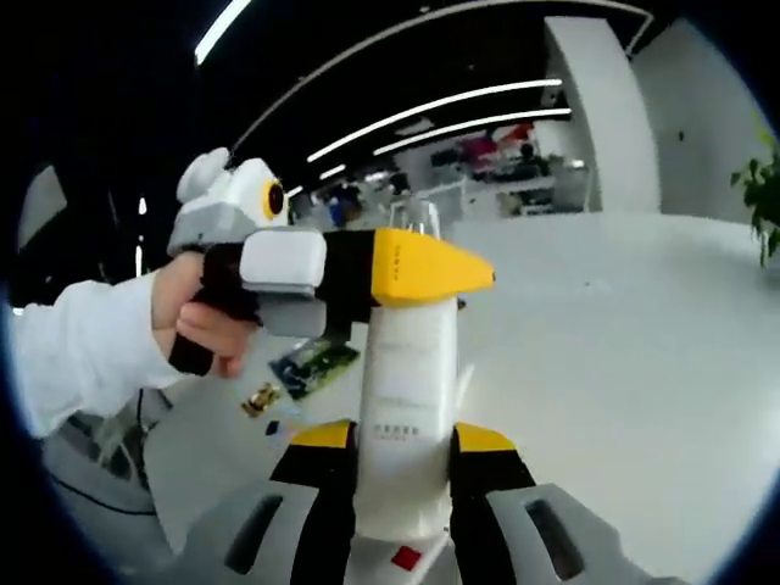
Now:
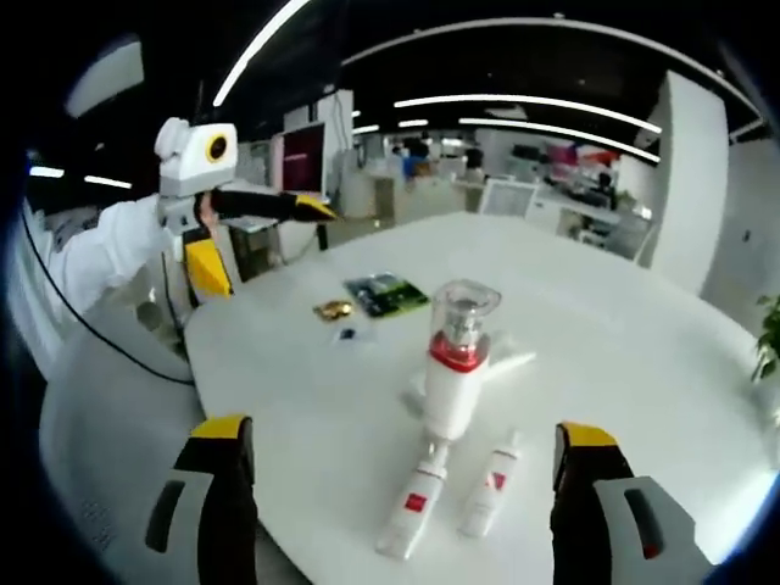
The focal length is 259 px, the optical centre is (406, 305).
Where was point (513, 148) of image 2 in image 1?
[432, 158]
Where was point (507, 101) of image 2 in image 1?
[411, 116]
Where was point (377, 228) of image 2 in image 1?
hidden
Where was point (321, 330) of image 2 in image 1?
[249, 427]
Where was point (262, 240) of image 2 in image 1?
hidden
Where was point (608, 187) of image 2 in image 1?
[533, 156]
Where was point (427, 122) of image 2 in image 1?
[344, 166]
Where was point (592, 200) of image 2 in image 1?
[523, 174]
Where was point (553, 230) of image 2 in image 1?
[494, 219]
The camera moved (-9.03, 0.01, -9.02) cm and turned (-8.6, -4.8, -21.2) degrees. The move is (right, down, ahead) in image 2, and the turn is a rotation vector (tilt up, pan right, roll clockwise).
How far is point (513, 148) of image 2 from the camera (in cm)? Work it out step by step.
Match in image 1: (432, 158)
Lens distortion: too large to triangulate
Depth by eye ~ 356.3 cm
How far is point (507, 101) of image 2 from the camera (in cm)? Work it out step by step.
Match in image 1: (411, 116)
Lens distortion: too large to triangulate
Depth by eye ~ 315.6 cm
